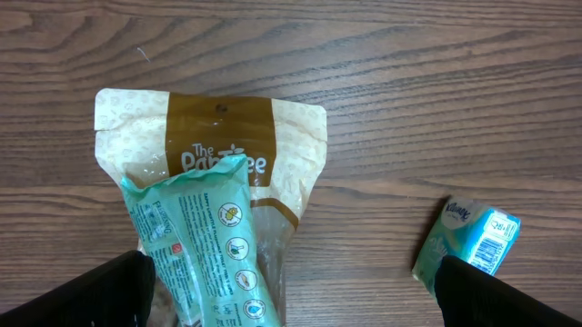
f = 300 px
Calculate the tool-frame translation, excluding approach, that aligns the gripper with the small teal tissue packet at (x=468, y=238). right by 119mm and down by 59mm
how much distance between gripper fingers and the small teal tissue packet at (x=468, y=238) about 157mm
